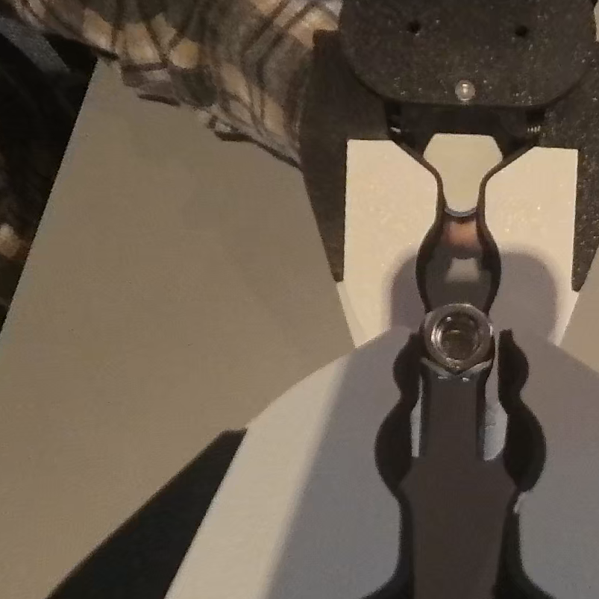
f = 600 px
> what depth is the surface at (571,10) at
[centimeters] Round it. Don't use digits.
seventeen centimetres
> what is distance of the surface at (66,220) to the camera
[centimeters] Round it. Don't use digits.
thirty-six centimetres
> Please determine how far apart the surface at (587,596) and the surface at (571,10) are. [centimeters] Round it. Don't use digits.
sixteen centimetres
> For this image, determine the depth of the surface at (218,83). [centimeters] Round it. Don't use digits.
thirty centimetres
> How do the surface at (259,449) and the surface at (479,162) compare, which is closer to the camera?
the surface at (259,449)
